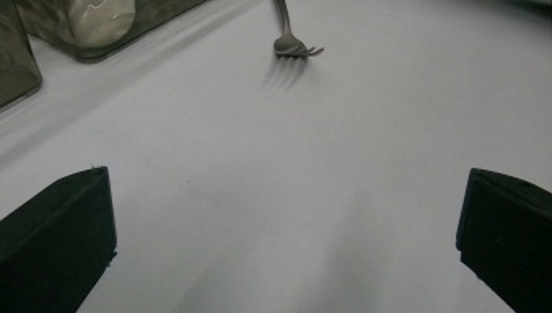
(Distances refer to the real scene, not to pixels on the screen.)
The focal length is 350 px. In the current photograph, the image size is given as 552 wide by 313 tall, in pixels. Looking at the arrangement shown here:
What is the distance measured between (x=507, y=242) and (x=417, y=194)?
0.10 meters

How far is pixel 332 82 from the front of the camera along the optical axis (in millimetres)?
228

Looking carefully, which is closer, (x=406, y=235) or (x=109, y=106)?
(x=406, y=235)

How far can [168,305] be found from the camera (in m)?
0.12

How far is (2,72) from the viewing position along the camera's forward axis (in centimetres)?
15.9

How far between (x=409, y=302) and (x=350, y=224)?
3.7 cm

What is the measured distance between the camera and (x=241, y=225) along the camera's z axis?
147mm

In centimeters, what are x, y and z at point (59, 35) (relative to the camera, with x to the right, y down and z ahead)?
(-12.5, -7.0, 19.5)

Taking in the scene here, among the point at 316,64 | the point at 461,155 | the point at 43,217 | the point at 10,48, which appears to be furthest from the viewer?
the point at 316,64

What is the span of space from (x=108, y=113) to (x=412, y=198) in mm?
158

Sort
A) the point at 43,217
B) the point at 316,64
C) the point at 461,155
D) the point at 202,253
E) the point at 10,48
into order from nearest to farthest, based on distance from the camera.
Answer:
the point at 43,217 → the point at 202,253 → the point at 10,48 → the point at 461,155 → the point at 316,64

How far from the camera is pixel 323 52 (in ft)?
0.82

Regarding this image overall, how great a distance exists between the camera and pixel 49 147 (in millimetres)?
156

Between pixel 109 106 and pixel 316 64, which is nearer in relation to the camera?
pixel 109 106

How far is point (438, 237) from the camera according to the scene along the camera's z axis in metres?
0.16

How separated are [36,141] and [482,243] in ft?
0.58

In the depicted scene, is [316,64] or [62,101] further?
[316,64]

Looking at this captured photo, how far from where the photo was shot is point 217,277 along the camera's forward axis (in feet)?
0.43

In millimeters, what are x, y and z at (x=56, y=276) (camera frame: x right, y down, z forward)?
(-42, 23, 65)

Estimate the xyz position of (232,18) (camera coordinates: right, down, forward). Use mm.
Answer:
(-33, -104, 264)

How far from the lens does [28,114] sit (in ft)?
0.55

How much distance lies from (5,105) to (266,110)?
133 millimetres

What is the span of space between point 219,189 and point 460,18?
11.49 inches
